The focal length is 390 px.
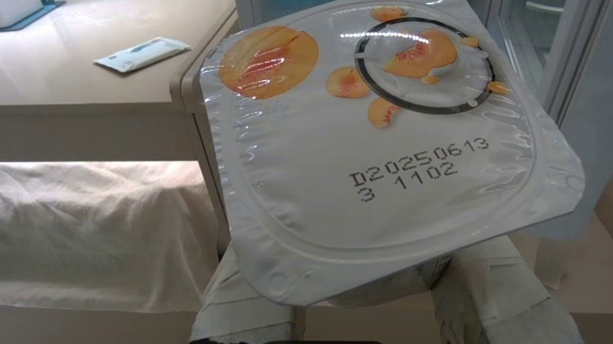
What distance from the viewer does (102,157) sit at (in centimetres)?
59.3

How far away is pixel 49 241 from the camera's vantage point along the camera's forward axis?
894mm

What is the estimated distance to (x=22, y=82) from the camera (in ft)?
1.95

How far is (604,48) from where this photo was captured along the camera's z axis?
0.19 meters

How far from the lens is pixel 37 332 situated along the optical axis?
39.19 inches

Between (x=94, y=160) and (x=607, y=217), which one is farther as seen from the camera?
(x=607, y=217)

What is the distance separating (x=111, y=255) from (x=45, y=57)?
42.6 centimetres

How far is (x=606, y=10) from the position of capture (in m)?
0.18

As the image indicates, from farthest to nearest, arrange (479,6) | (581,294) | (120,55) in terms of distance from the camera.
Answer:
1. (581,294)
2. (120,55)
3. (479,6)

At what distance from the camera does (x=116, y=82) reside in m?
0.57

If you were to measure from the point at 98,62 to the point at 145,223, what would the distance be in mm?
348

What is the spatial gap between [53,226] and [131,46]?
0.47m

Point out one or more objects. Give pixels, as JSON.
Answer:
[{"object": "cup", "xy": [388, 142]}]

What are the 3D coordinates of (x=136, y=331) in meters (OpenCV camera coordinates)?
(-0.406, 0.383, 0.939)

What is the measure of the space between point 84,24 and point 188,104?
464mm

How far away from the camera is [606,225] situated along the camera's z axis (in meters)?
0.89

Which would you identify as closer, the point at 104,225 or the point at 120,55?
the point at 120,55

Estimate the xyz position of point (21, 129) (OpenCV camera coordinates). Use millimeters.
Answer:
(-401, -60, 567)
